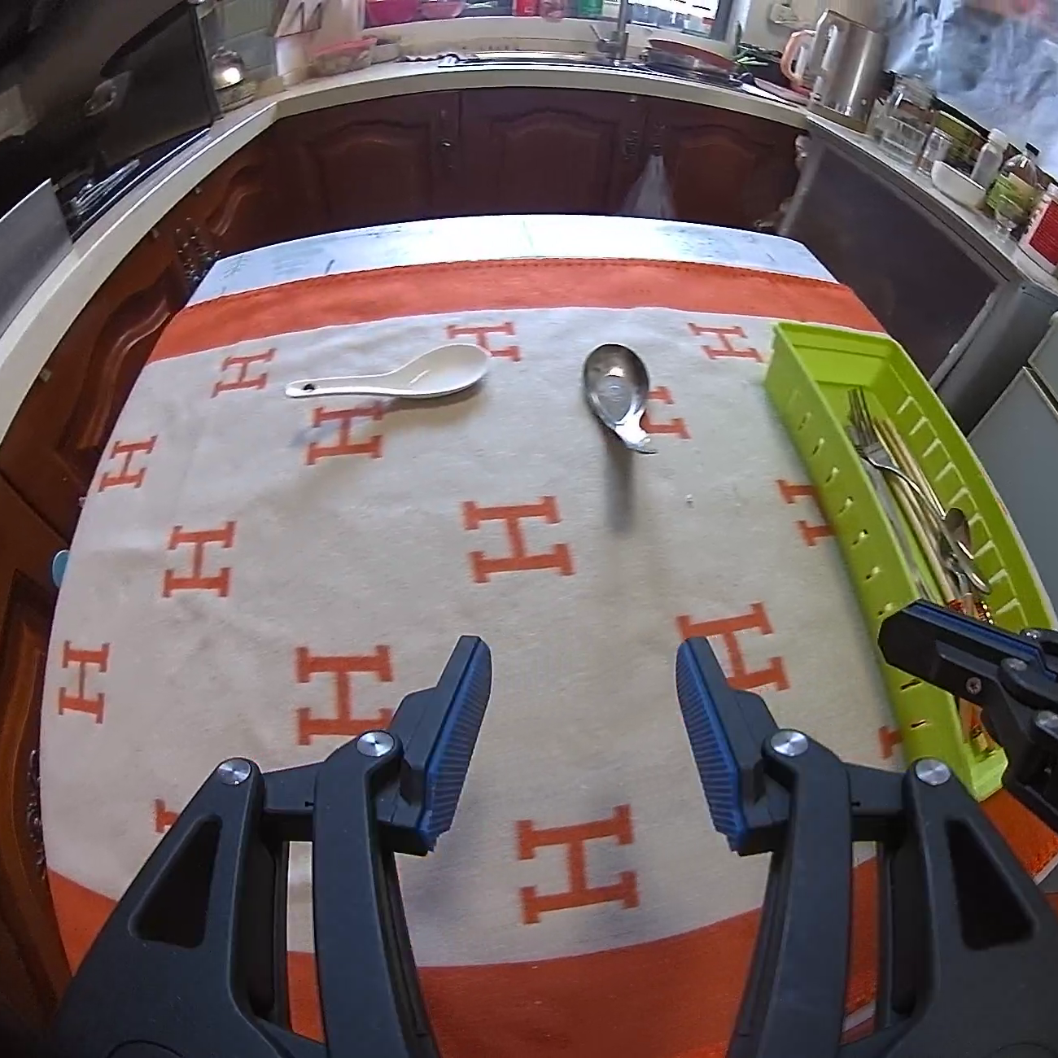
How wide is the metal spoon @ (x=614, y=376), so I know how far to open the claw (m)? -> 0.036m
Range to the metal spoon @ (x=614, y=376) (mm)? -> 303mm
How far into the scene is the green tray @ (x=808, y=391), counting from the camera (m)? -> 0.266m
